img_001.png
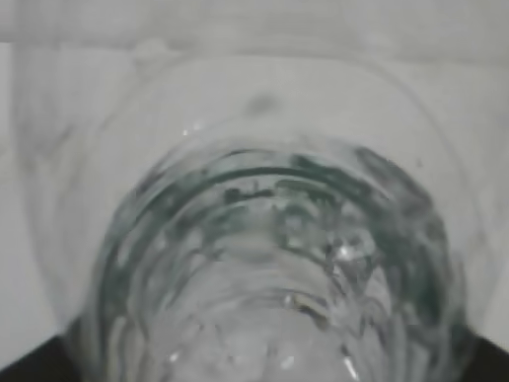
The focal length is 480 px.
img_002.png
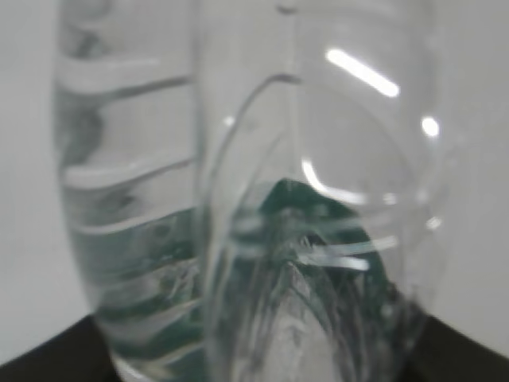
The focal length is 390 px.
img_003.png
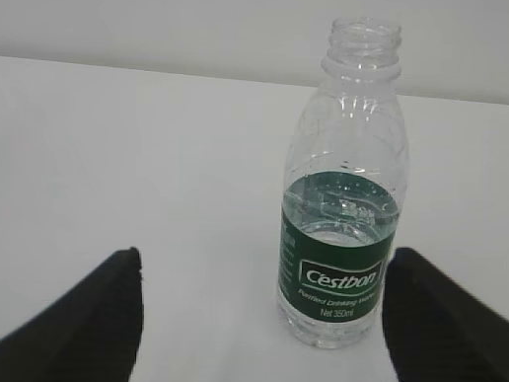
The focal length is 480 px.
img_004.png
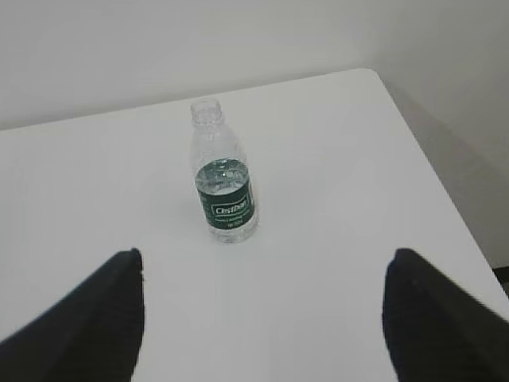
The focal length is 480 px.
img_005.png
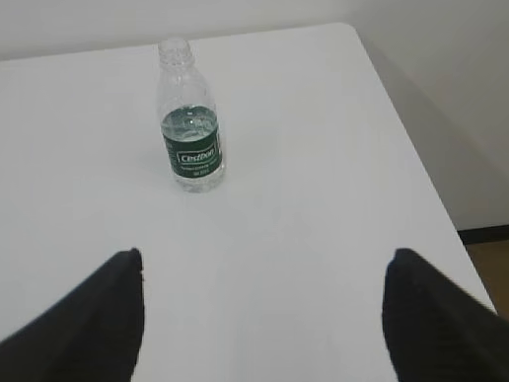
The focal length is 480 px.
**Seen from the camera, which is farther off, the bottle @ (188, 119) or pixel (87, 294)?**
The bottle @ (188, 119)

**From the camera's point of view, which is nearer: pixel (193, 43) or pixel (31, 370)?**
Pixel (31, 370)

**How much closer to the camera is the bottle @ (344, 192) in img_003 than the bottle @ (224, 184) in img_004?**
28cm

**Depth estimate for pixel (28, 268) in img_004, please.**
~57cm

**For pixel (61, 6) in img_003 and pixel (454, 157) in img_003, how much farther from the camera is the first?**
~11cm

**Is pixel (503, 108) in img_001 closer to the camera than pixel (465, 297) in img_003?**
No

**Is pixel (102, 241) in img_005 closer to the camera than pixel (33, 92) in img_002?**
No

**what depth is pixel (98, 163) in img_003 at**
~41cm

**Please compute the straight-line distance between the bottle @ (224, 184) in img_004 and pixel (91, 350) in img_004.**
~40cm

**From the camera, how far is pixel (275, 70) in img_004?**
~78cm

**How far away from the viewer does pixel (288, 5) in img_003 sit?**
~49cm

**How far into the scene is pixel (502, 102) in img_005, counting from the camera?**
~93cm

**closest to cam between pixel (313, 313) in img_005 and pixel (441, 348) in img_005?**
Pixel (441, 348) in img_005

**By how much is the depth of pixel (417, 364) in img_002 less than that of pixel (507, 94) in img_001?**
36cm

